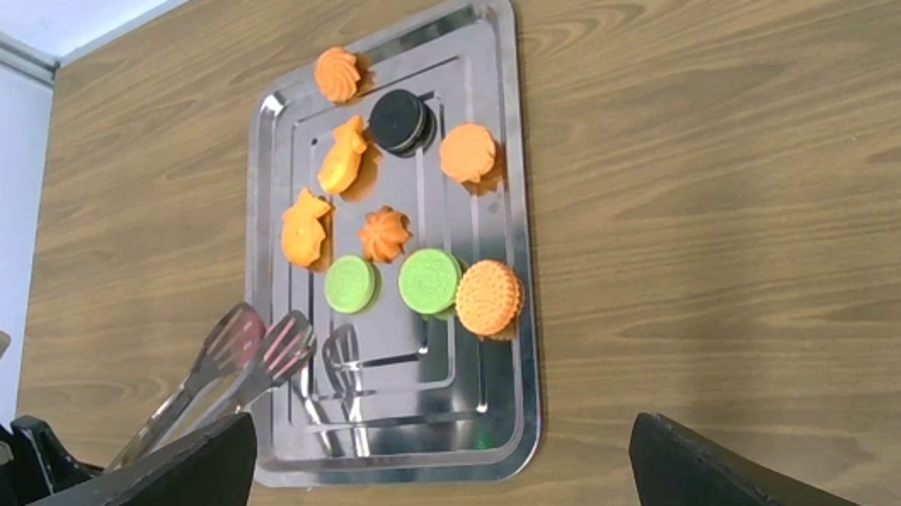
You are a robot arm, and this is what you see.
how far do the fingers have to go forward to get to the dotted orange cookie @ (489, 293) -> Roughly 8.4 in.
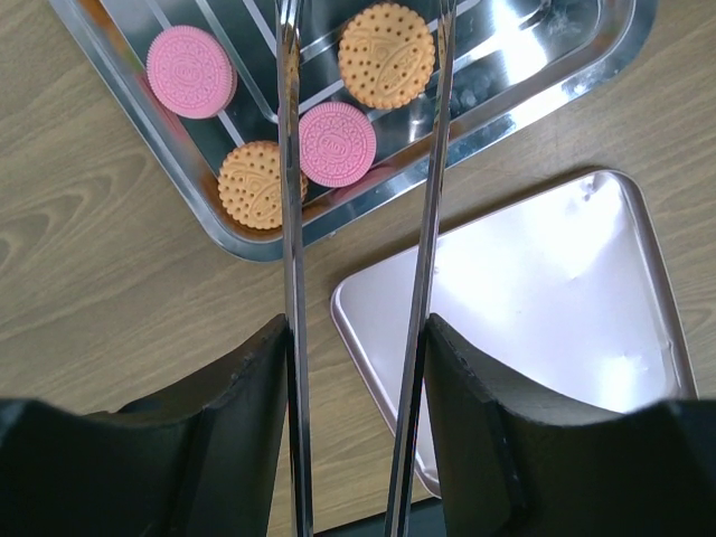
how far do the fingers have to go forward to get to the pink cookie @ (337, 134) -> Roughly 4.9 in.
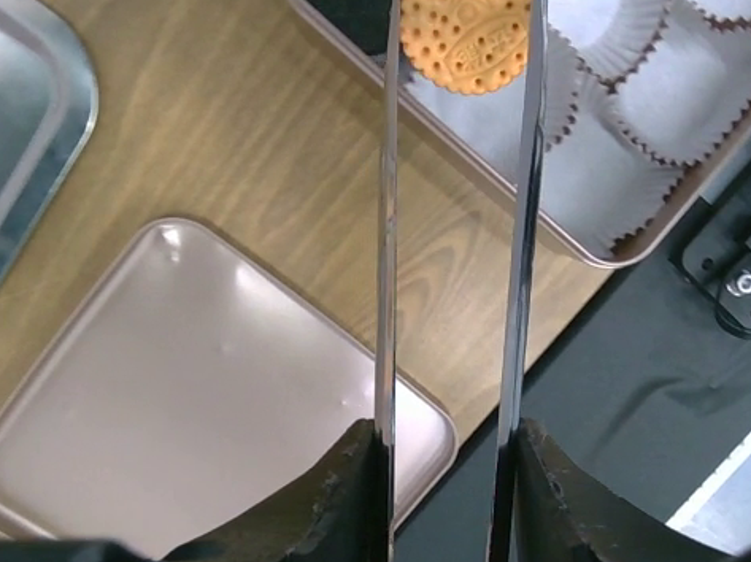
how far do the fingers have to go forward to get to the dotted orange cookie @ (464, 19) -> Roughly 5.0 in.
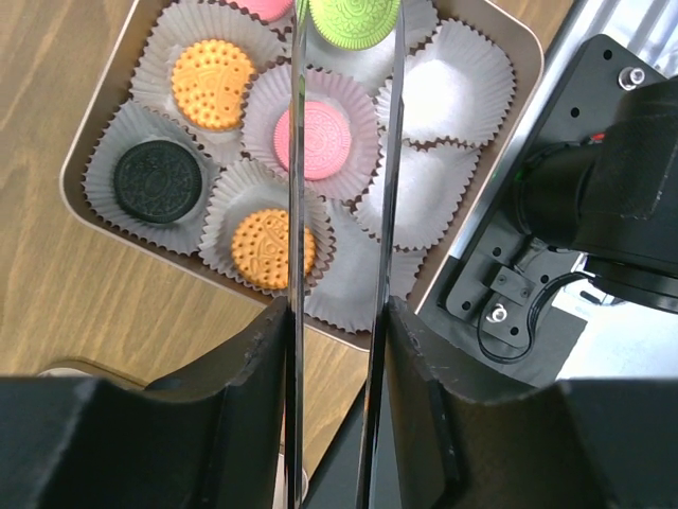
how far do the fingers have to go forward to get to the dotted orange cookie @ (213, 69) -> Roughly 5.6 in.
